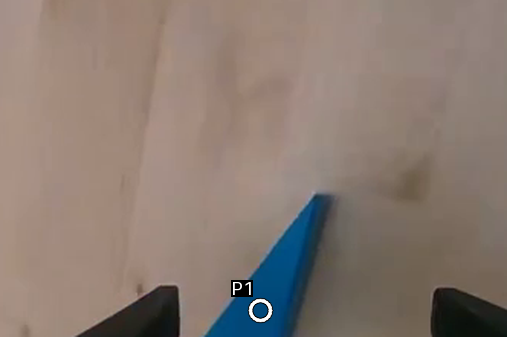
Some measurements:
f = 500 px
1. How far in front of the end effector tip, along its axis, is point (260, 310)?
2.5 centimeters
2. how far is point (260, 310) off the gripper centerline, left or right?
1.1 centimeters to the left
